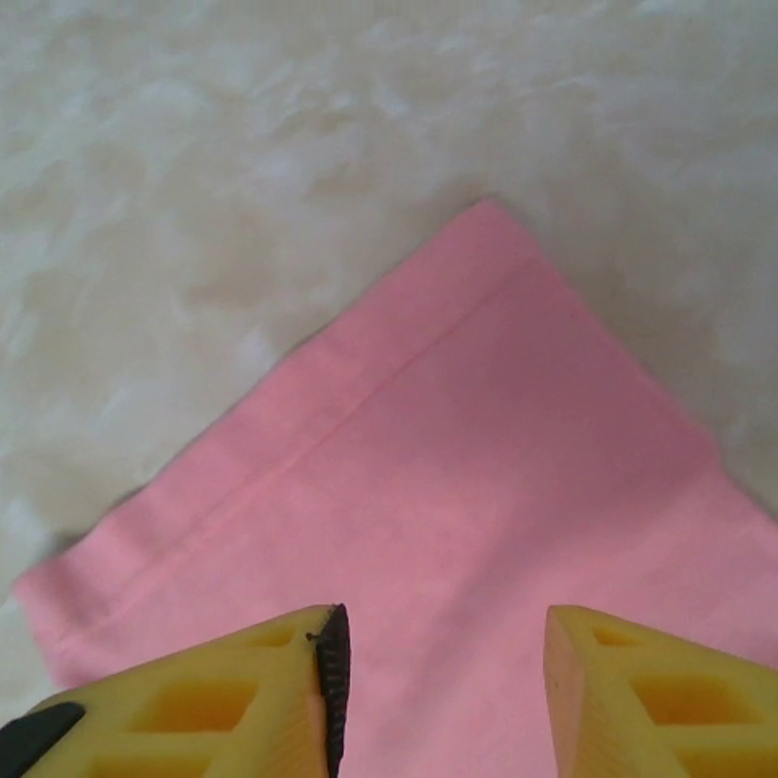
- How far in front of the tool tip does the pink cloth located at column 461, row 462 sit along the gripper's axis, ignoring sideways offset in mm?
- About 71 mm
- State the lateral offset of the pink cloth with respect to the gripper tips. Report lengths in mm.
- Right by 5 mm
